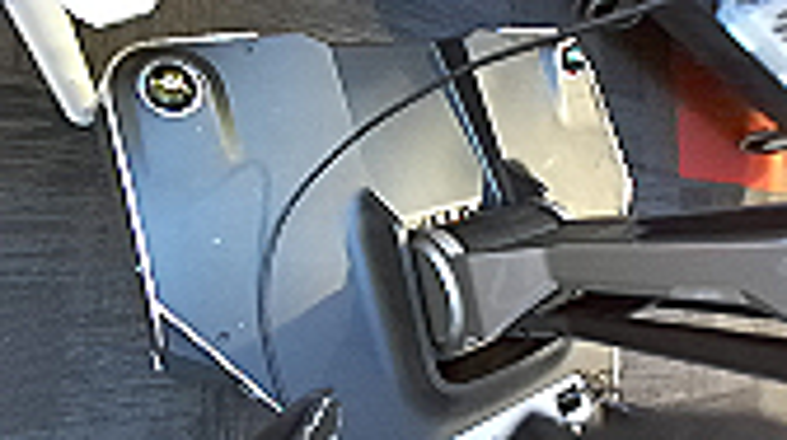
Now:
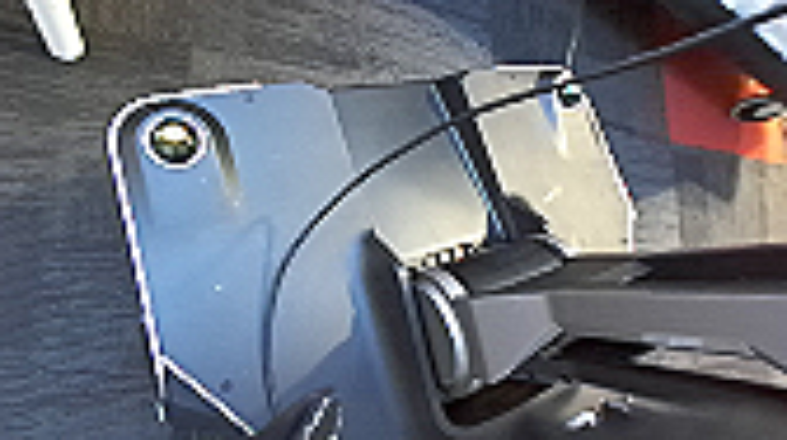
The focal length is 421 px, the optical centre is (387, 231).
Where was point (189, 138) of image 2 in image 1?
[185, 86]
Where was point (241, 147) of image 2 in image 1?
[238, 98]
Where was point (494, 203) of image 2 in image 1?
[493, 171]
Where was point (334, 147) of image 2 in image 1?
[334, 103]
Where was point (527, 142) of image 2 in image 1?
[528, 108]
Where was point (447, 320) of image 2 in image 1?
[443, 277]
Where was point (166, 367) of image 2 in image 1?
[161, 315]
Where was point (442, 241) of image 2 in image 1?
[439, 203]
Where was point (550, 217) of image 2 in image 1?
[549, 185]
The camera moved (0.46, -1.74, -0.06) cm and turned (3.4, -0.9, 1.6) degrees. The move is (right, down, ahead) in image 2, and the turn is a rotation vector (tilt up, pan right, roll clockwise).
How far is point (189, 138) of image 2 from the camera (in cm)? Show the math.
Same point in image 1: (185, 86)
Lens distortion: small
With the camera's turn undone = (185, 86) rotated by (-3.4, 0.9, -1.6) degrees = (193, 120)
Shift in y = 120 - 138 = -18 px
Pixels from centre = 120 - 231 = -111 px
Depth = (focal length · move down - pixels from centre · move ahead) / shift = (421 · (-1.74) - (-111) · (-0.06)) / (-18) = (-732.54 - 6.66) / (-18) = -739.2 / (-18) = 41.1 cm
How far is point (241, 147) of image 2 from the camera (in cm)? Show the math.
Same point in image 1: (238, 98)
Lens distortion: small
With the camera's turn undone = (238, 98) rotated by (-3.4, 0.9, -1.6) degrees = (245, 130)
Shift in y = 130 - 147 = -17 px
Pixels from centre = 130 - 231 = -101 px
Depth = (focal length · move down - pixels from centre · move ahead) / shift = (421 · (-1.74) - (-101) · (-0.06)) / (-17) = (-732.54 - 6.06) / (-17) = -738.6 / (-17) = 43.4 cm
